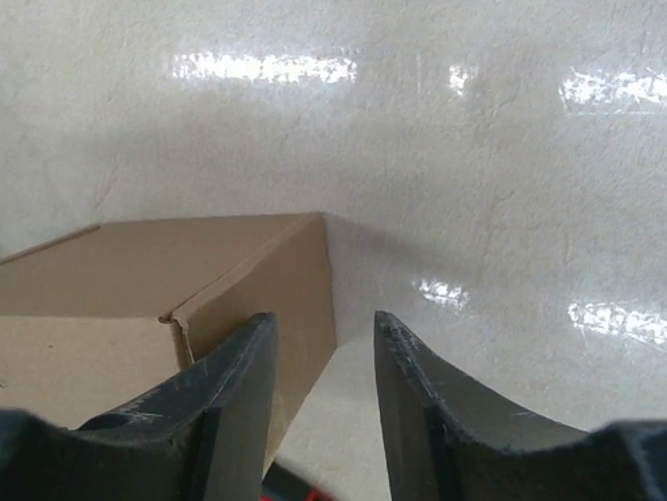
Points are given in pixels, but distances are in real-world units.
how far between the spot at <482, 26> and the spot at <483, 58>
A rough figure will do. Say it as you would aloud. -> one centimetre
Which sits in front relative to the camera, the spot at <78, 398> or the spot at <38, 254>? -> the spot at <78, 398>
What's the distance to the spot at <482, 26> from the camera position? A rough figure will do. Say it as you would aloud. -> eighteen centimetres
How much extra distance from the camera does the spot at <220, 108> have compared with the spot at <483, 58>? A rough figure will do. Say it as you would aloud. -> three centimetres
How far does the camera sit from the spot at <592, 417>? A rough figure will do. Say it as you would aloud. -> twenty centimetres
